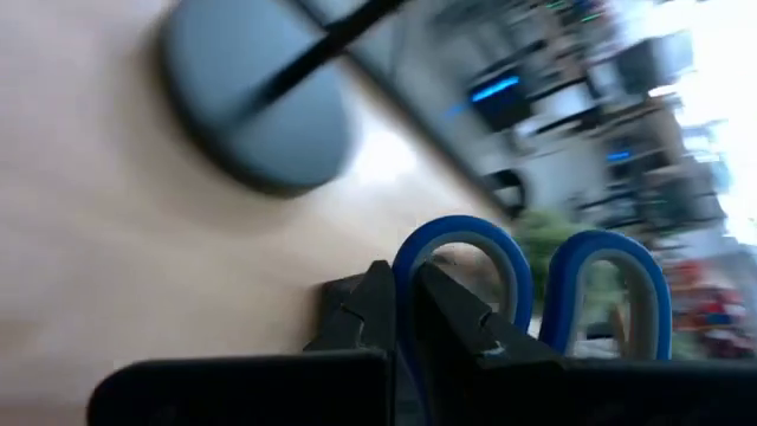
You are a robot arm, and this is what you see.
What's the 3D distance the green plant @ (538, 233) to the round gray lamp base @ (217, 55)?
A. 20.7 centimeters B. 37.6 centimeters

B

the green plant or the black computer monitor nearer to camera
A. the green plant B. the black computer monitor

A

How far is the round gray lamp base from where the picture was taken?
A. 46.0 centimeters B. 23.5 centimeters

B

